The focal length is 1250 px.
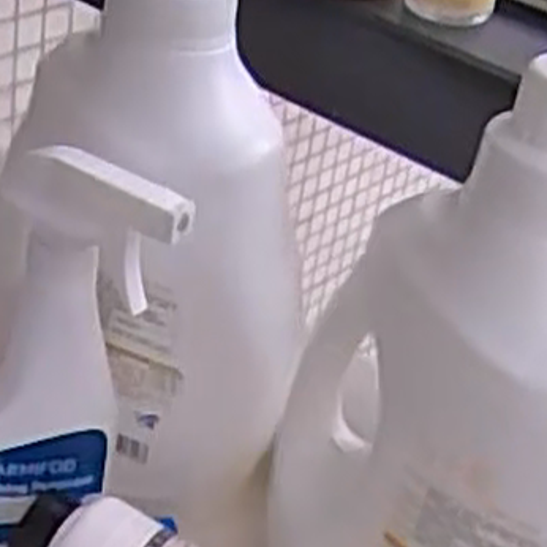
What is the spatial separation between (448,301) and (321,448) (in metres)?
0.151

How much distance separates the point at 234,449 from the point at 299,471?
0.053 meters

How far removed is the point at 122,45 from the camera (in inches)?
21.67

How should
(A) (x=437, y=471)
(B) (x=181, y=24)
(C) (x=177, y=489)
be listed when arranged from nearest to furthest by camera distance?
(A) (x=437, y=471), (B) (x=181, y=24), (C) (x=177, y=489)

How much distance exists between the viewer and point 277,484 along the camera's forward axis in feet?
1.975

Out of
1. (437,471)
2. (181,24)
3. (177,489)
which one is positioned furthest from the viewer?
(177,489)

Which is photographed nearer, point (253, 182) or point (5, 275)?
point (253, 182)

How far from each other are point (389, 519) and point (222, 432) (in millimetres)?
149

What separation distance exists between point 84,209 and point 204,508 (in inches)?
7.65

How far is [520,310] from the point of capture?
444 millimetres

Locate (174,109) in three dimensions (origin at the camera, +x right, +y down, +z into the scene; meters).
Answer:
(-0.043, -0.071, 0.544)

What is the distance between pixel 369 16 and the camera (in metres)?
0.638

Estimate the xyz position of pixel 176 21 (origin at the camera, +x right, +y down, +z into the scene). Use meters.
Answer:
(-0.042, -0.109, 0.540)

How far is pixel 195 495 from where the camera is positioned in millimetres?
629

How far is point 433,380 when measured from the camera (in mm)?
472

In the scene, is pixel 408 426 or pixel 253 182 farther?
pixel 253 182

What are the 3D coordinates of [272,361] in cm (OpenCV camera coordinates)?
(-0.1, 4.4, 62.1)

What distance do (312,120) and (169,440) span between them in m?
0.179

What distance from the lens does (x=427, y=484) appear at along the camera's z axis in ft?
1.571

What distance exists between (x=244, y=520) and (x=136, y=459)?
0.066 metres

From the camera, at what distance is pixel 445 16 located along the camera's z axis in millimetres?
615

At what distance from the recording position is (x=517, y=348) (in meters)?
0.447
